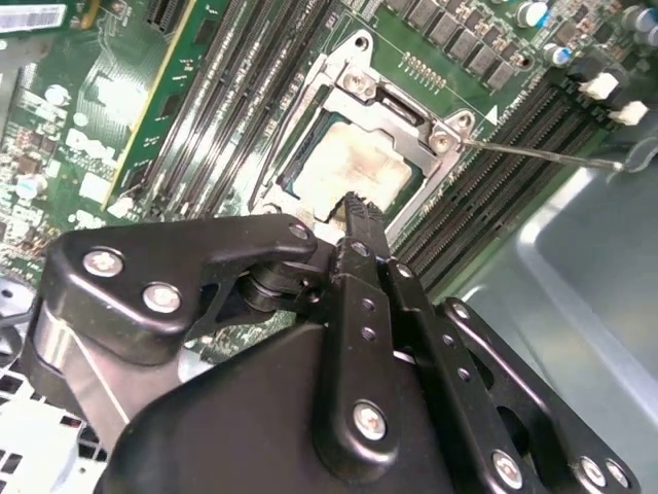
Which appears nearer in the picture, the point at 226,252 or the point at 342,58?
the point at 226,252

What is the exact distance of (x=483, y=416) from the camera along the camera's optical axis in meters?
0.07

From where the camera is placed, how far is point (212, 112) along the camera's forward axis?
168 mm

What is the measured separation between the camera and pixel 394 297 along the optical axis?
0.364 feet

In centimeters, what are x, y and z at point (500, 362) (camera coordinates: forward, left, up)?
(10.4, -4.4, -3.0)

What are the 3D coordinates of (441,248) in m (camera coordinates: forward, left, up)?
(0.211, -0.059, -0.002)

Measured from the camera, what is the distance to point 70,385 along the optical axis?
0.226ft

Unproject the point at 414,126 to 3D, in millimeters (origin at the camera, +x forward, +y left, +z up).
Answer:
(174, -37, 51)

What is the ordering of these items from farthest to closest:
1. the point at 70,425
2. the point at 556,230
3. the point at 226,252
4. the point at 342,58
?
the point at 70,425
the point at 556,230
the point at 342,58
the point at 226,252

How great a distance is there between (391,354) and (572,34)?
15.7 cm

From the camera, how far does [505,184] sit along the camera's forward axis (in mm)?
193

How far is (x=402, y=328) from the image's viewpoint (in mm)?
103

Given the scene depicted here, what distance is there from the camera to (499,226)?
8.01 inches

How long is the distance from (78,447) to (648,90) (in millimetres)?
336

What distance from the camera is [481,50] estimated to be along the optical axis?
0.516ft

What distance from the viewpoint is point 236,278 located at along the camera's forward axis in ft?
0.32

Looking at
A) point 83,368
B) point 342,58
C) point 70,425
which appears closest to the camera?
point 83,368

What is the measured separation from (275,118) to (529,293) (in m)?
0.14

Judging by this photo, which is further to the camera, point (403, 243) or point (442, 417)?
point (403, 243)

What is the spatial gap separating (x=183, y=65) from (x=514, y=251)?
6.81 inches

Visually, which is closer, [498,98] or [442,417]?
[442,417]

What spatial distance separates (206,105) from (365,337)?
12.6cm

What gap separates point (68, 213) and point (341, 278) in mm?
157
